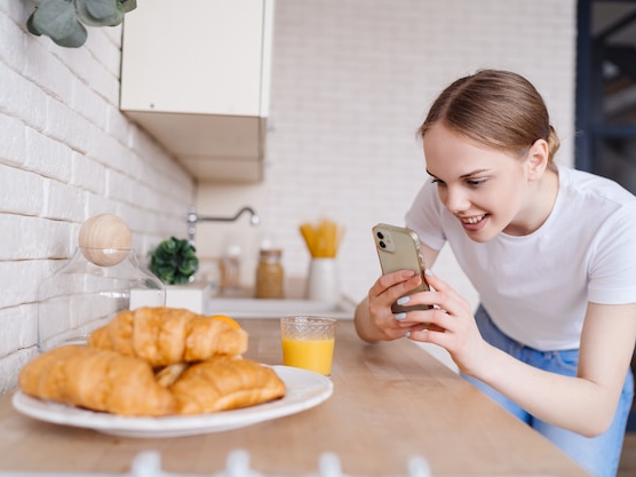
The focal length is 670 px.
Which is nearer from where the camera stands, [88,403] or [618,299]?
[88,403]

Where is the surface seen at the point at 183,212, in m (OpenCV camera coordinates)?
(-0.60, -0.12, 3.00)

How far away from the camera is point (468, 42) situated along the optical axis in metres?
3.90

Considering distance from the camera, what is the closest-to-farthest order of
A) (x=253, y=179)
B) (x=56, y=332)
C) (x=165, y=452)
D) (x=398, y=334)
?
(x=165, y=452), (x=56, y=332), (x=398, y=334), (x=253, y=179)

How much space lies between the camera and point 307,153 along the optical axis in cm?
385

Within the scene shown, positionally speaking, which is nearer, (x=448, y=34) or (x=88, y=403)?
(x=88, y=403)

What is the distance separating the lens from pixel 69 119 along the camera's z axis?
45.2 inches

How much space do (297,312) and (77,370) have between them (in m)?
1.82

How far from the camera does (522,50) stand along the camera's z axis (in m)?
3.93

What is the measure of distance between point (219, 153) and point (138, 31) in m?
0.90

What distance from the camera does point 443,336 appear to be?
1042mm

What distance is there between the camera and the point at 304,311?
8.14 feet

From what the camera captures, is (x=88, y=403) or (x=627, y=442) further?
(x=627, y=442)

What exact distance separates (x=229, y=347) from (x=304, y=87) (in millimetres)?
3233

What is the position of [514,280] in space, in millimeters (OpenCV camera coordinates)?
(446, 96, 1535)

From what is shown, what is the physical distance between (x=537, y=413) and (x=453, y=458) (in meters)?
0.43

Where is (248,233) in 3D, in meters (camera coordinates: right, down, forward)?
(-0.37, -0.02, 3.62)

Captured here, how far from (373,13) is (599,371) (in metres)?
3.14

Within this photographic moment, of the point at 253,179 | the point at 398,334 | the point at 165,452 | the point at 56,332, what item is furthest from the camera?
the point at 253,179

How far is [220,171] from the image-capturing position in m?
3.04

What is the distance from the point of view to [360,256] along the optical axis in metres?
3.85

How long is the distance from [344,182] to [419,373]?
2.75 m

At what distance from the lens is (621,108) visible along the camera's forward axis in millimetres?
4240
